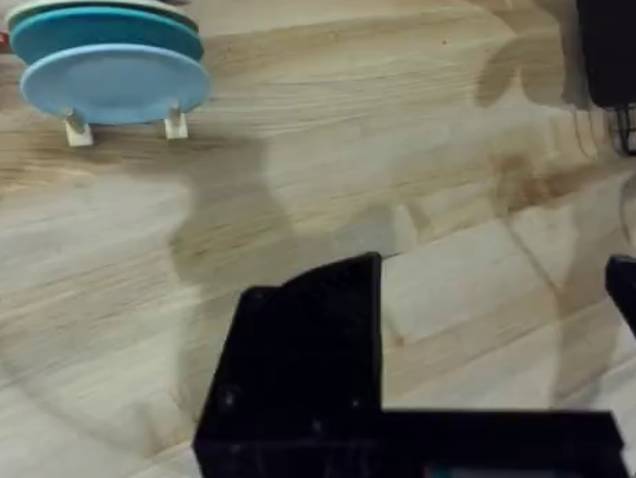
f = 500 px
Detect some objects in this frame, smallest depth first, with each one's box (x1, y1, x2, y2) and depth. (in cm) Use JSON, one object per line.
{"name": "light blue plate", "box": [11, 7, 203, 65], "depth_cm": 28.7}
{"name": "light blue plate", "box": [21, 44, 210, 124], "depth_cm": 33.0}

